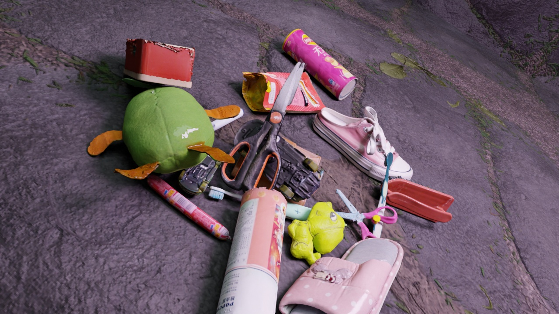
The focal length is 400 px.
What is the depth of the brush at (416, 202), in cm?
77.6
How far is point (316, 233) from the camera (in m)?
0.597
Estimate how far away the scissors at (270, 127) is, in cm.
61.7
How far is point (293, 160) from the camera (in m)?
0.615
